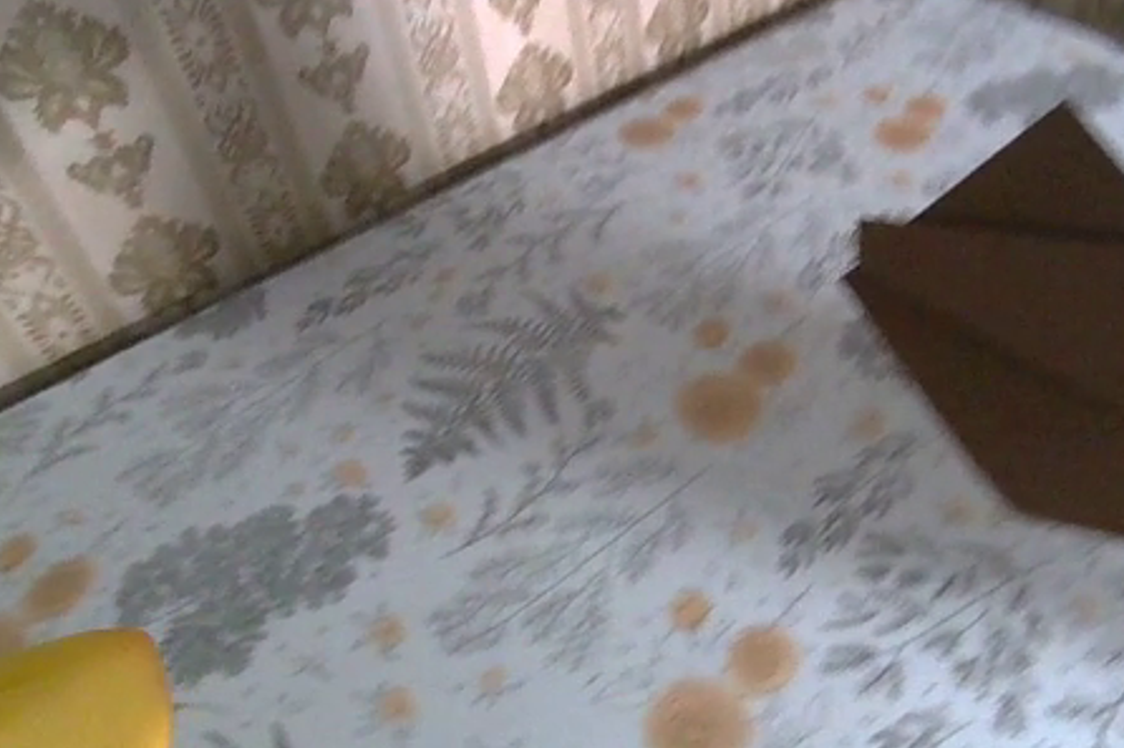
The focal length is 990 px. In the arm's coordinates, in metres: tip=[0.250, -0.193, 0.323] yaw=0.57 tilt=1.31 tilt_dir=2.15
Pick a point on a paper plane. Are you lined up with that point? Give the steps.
Paper plane: pixel (1107, 348)
Spot straight below the gripper: below the image
Gap right in the image ~ 0.129 m
Gap up in the image ~ 0.161 m
Image right, in the arm's axes = (cos(yaw), sin(yaw)) = (cos(0.57), sin(0.57)) = (0.842, 0.540)
Image up, in the arm's axes = (-sin(yaw), cos(yaw)) = (-0.540, 0.842)
Move = gap right * image right + gap up * image up = 0.129 * (0.842, 0.540) + 0.161 * (-0.540, 0.842) = (0.022, 0.205) m
New position = tip + move = (0.250, -0.193) + (0.022, 0.205) = (0.272, 0.012) m
Distance to move = sqrt(0.022**2 + 0.205**2) = 0.206 m
Lined up (within 0.02 m)? 0.206 >= 0.02, so no
